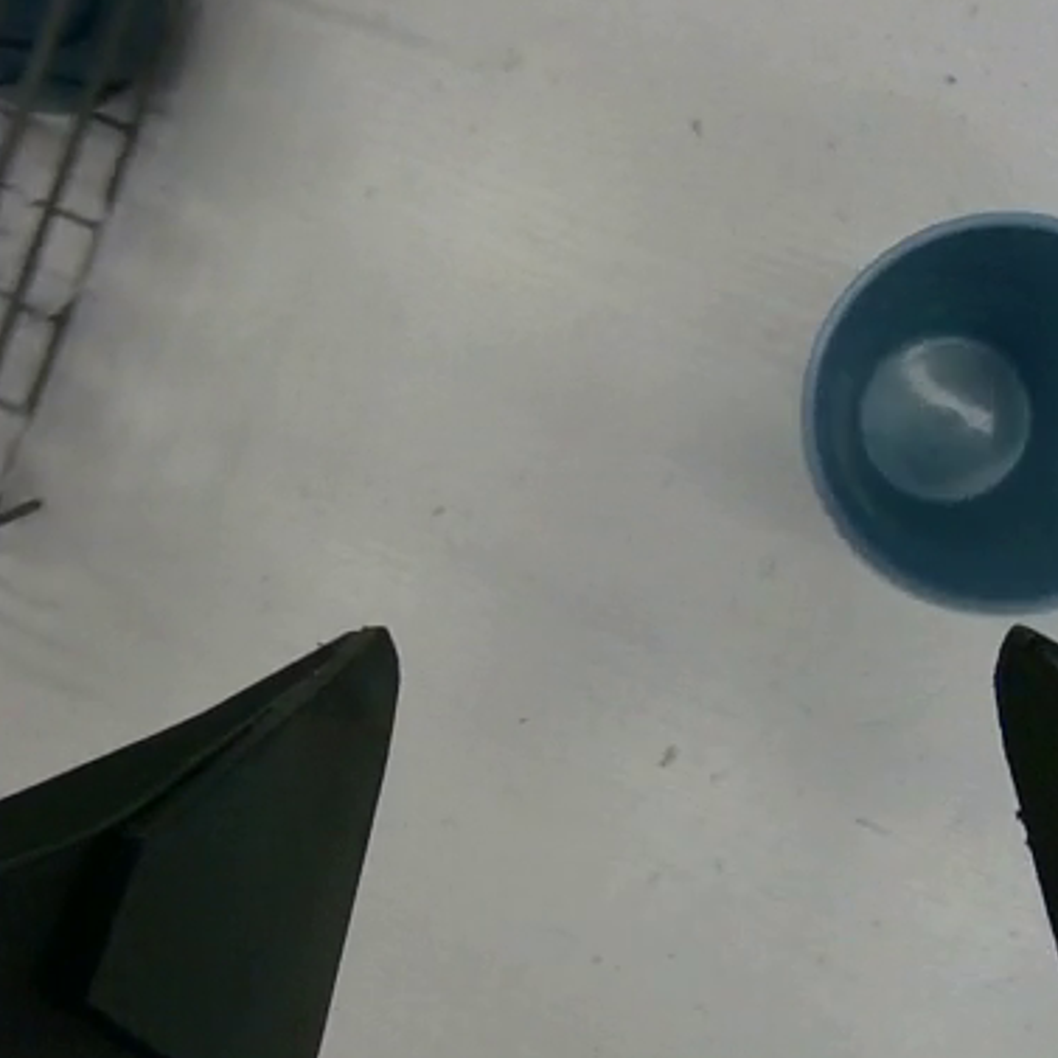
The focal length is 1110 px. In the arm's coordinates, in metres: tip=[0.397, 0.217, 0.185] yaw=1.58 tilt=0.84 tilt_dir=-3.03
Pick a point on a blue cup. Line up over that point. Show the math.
Blue cup: at (1003, 408)
Where the gripper would land: (760, 522)
Error right in the image ≈ 0.069 m
Error up in the image ≈ 0.033 m
Image right, in the arm's axes = (cos(yaw), sin(yaw)) = (cos(1.58), sin(1.58)) = (-0.009, 1.000)
Image up, in the arm's axes = (-sin(yaw), cos(yaw)) = (-1.000, -0.009)
Move = error right × image right + error up × image up = 0.069 × (-0.009, 1.000) + 0.033 × (-1.000, -0.009) = (-0.034, 0.069) m
Target = tip + move = (0.397, 0.217) + (-0.034, 0.069) = (0.363, 0.286) m
Distance to move = √((-0.034)² + 0.069²) = 0.077 m
Lined up before the move (within 0.02 m)? 0.077 ≥ 0.02, so no
